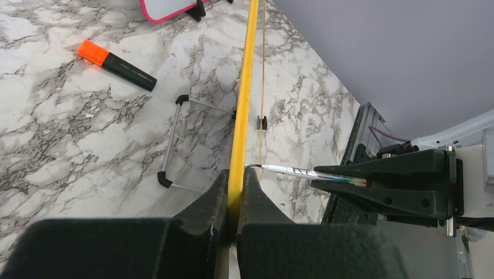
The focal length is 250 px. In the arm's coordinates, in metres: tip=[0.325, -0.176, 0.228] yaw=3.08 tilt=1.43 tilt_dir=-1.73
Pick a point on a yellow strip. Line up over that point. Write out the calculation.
Yellow strip: pixel (237, 165)
Going straight down, the gripper lands at: (147, 233)
Error right in the picture: about -0.015 m (measured in the arm's xy plane; from this camera angle, the point appears right of the landing spot)
Error up in the picture: about -0.009 m (measured in the arm's xy plane; from this camera angle, the point appears above the landing spot)
Picture right, in the arm's axes = (cos(yaw), sin(yaw)) = (cos(3.08), sin(3.08)) = (-0.998, 0.062)
Picture up, in the arm's axes = (-sin(yaw), cos(yaw)) = (-0.062, -0.998)
Move = error right * picture right + error up * picture up = -0.015 * (-0.998, 0.062) + (-0.009) * (-0.062, -0.998) = (0.016, 0.008) m
Target = tip + move = (0.325, -0.176) + (0.016, 0.008) = (0.341, -0.168) m
Distance to move = sqrt(0.016^2 + 0.008^2) = 0.018 m
Lined up to begin with (within 0.02 m)? 0.018 < 0.02, so yes
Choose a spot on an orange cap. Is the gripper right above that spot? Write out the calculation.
Orange cap: pixel (93, 52)
Going straight down, the gripper lands at: (147, 233)
Error right in the picture: about -0.120 m
Error up in the picture: about 0.220 m
Picture right, in the arm's axes = (cos(yaw), sin(yaw)) = (cos(3.08), sin(3.08)) = (-0.998, 0.062)
Picture up, in the arm's axes = (-sin(yaw), cos(yaw)) = (-0.062, -0.998)
Move = error right * picture right + error up * picture up = -0.120 * (-0.998, 0.062) + 0.220 * (-0.062, -0.998) = (0.106, -0.227) m
Target = tip + move = (0.325, -0.176) + (0.106, -0.227) = (0.431, -0.403) m
Distance to move = sqrt(0.106^2 + (-0.227)^2) = 0.251 m
Lined up (within 0.02 m)? 0.251 >= 0.02, so no
